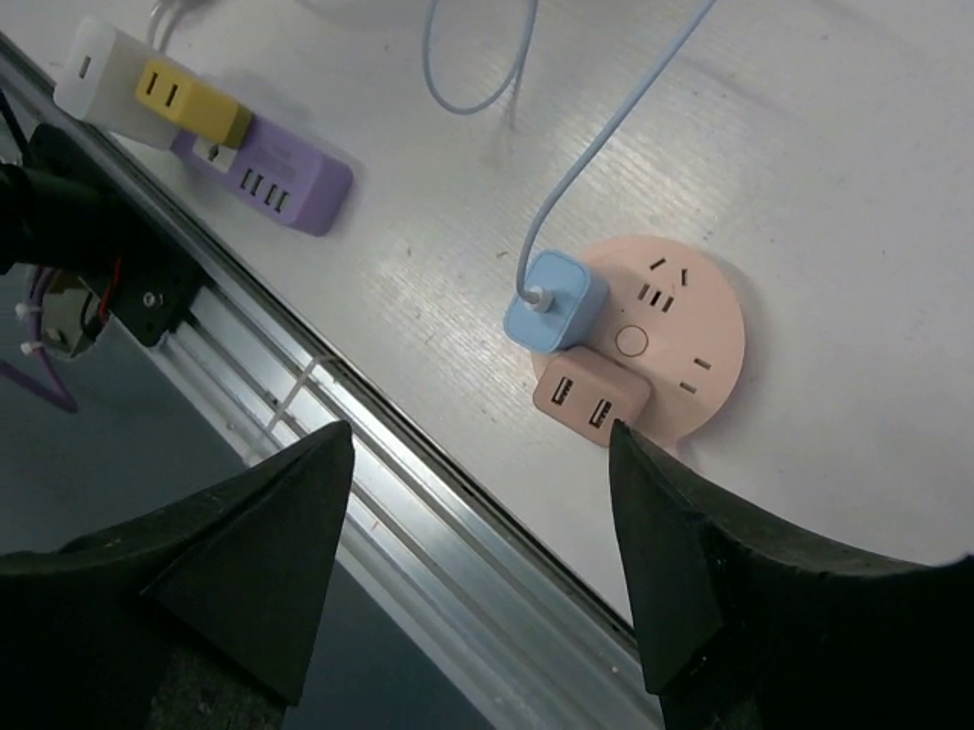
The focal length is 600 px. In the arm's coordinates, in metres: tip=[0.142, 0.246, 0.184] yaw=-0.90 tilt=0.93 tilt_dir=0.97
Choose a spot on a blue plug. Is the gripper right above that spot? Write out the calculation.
Blue plug: pixel (556, 304)
Where the gripper would land: (580, 407)
Gap right in the image ≈ -0.011 m
Gap up in the image ≈ 0.042 m
Image right, in the arm's axes = (cos(yaw), sin(yaw)) = (cos(-0.90), sin(-0.90)) = (0.622, -0.783)
Image up, in the arm's axes = (-sin(yaw), cos(yaw)) = (0.783, 0.622)
Move = gap right × image right + gap up × image up = -0.011 × (0.622, -0.783) + 0.042 × (0.783, 0.622) = (0.026, 0.035) m
Goal = tip + move = (0.142, 0.246) + (0.026, 0.035) = (0.168, 0.281) m
Length of the move = √(0.026² + 0.035²) = 0.044 m
Lined up (within 0.02 m)? 0.044 ≥ 0.02, so no
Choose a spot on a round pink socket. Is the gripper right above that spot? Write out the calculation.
Round pink socket: pixel (687, 327)
Where the gripper would land: (580, 407)
Gap right in the image ≈ 0.037 m
Gap up in the image ≈ 0.034 m
Image right, in the arm's axes = (cos(yaw), sin(yaw)) = (cos(-0.90), sin(-0.90)) = (0.622, -0.783)
Image up, in the arm's axes = (-sin(yaw), cos(yaw)) = (0.783, 0.622)
Move = gap right × image right + gap up × image up = 0.037 × (0.622, -0.783) + 0.034 × (0.783, 0.622) = (0.050, -0.008) m
Goal = tip + move = (0.142, 0.246) + (0.050, -0.008) = (0.192, 0.238) m
Length of the move = √(0.050² + (-0.008)²) = 0.051 m
Lined up (within 0.02 m)? 0.051 ≥ 0.02, so no
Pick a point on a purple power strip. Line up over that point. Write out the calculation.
Purple power strip: pixel (282, 168)
Where the gripper would land: (580, 407)
Gap right in the image ≈ -0.189 m
Gap up in the image ≈ 0.131 m
Image right, in the arm's axes = (cos(yaw), sin(yaw)) = (cos(-0.90), sin(-0.90)) = (0.622, -0.783)
Image up, in the arm's axes = (-sin(yaw), cos(yaw)) = (0.783, 0.622)
Move = gap right × image right + gap up × image up = -0.189 × (0.622, -0.783) + 0.131 × (0.783, 0.622) = (-0.015, 0.229) m
Goal = tip + move = (0.142, 0.246) + (-0.015, 0.229) = (0.127, 0.475) m
Length of the move = √((-0.015)² + 0.229²) = 0.229 m
Lined up before the move (within 0.02 m)? 0.229 ≥ 0.02, so no
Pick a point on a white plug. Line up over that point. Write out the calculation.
White plug: pixel (107, 69)
Where the gripper would land: (580, 407)
Gap right in the image ≈ -0.260 m
Gap up in the image ≈ 0.177 m
Image right, in the arm's axes = (cos(yaw), sin(yaw)) = (cos(-0.90), sin(-0.90)) = (0.622, -0.783)
Image up, in the arm's axes = (-sin(yaw), cos(yaw)) = (0.783, 0.622)
Move = gap right × image right + gap up × image up = -0.260 × (0.622, -0.783) + 0.177 × (0.783, 0.622) = (-0.023, 0.314) m
Goal = tip + move = (0.142, 0.246) + (-0.023, 0.314) = (0.119, 0.560) m
Length of the move = √((-0.023)² + 0.314²) = 0.315 m
Lined up before the move (within 0.02 m)? 0.315 ≥ 0.02, so no
